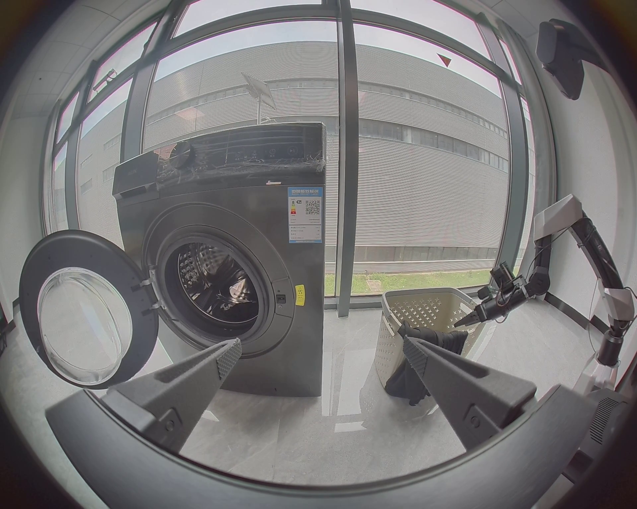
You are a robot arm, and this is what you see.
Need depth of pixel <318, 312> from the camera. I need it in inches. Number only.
15.8
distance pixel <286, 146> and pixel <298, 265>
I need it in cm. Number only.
23.4
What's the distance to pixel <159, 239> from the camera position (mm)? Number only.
339
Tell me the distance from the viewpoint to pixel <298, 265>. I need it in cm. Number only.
36.0
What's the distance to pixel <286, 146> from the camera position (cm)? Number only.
28.2
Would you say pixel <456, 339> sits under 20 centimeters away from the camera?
No
